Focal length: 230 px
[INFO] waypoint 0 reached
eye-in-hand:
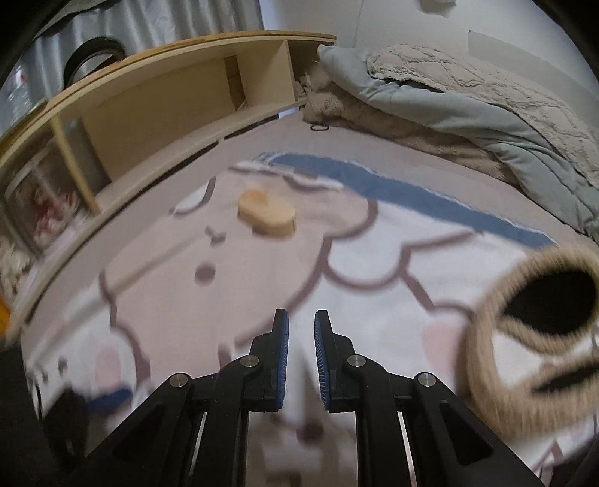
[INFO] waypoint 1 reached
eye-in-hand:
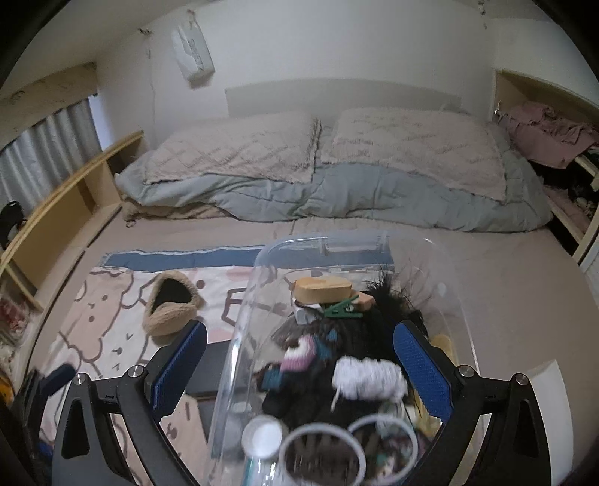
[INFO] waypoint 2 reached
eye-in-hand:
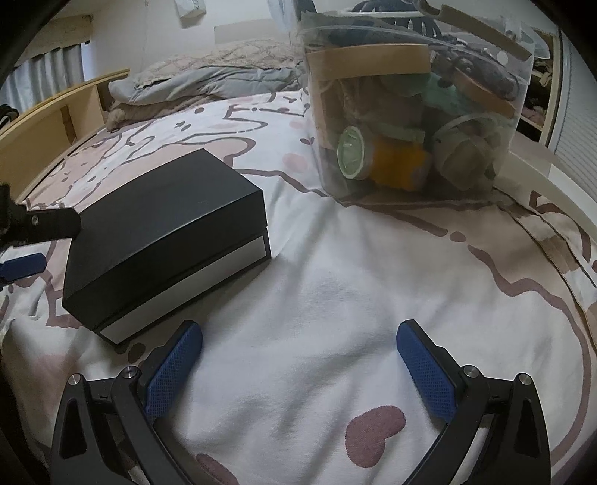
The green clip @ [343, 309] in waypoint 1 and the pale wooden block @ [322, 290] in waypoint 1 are 1.6 in apart.
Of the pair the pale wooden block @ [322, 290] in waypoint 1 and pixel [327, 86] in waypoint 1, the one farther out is pixel [327, 86] in waypoint 1.
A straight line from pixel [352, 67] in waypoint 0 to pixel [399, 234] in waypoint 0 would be 17.2 in long.
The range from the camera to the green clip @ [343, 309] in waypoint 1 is 11.6 in.
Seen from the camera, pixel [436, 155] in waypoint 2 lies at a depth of 6.4 in.
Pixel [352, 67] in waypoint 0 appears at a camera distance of 15.1 in.
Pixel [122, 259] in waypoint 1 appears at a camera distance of 24.0 in.
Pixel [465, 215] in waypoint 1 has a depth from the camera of 23.5 in.
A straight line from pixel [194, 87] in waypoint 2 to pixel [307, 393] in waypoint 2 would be 36.9 in long.
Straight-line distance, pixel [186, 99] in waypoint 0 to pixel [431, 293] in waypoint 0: 33.7 in.
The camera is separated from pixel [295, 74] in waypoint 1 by 31.3 in.
